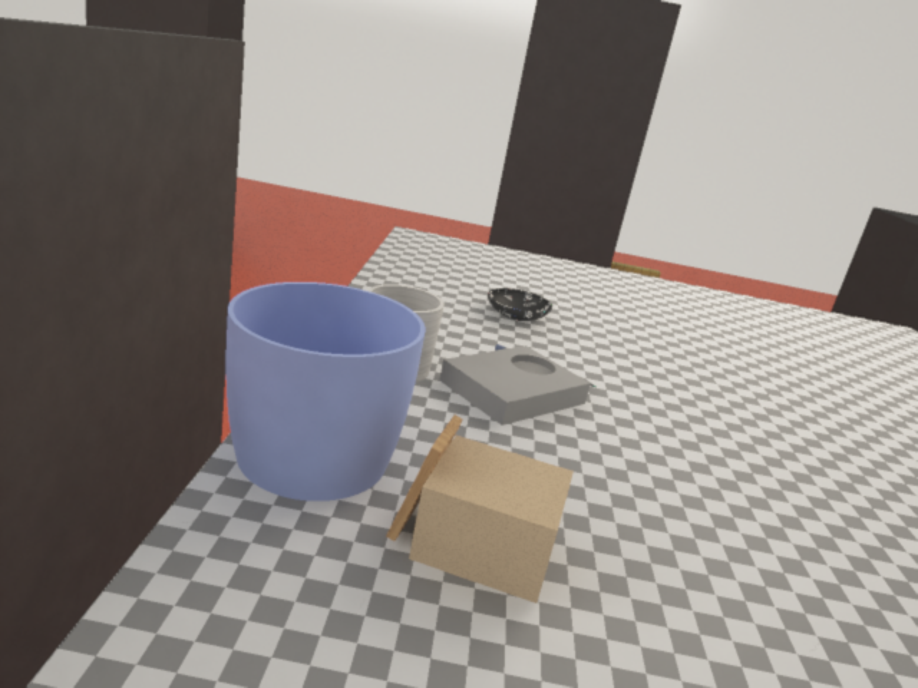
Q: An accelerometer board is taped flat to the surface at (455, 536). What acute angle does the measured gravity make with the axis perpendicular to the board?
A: 90°
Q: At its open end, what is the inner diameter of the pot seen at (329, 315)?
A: 13 centimetres
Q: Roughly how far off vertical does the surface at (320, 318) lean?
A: 1°
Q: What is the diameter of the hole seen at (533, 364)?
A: 5 centimetres
